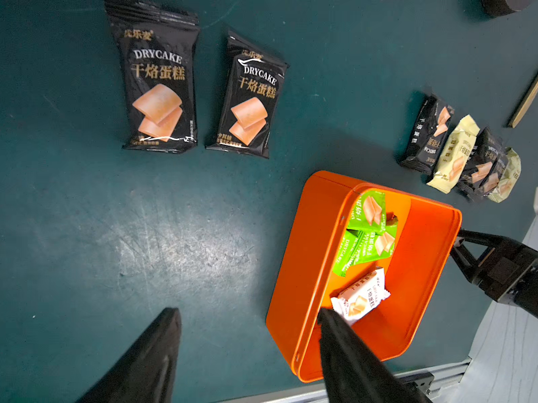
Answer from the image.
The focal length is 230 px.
* **L/R of the black cookie packet @ column 429, row 135 w.r.t. gripper:** Right
* **axial distance tip to the white packet @ column 361, row 297:** 5.3 inches
* **the white packet @ column 361, row 297 lateral side vs the fingertips:** Right
* **Euclidean distance to the orange storage box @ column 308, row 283 from fingertips:** 4.7 inches
* **the black cookie packet @ column 429, row 135 approach depth from fingertips:** 7.6 inches
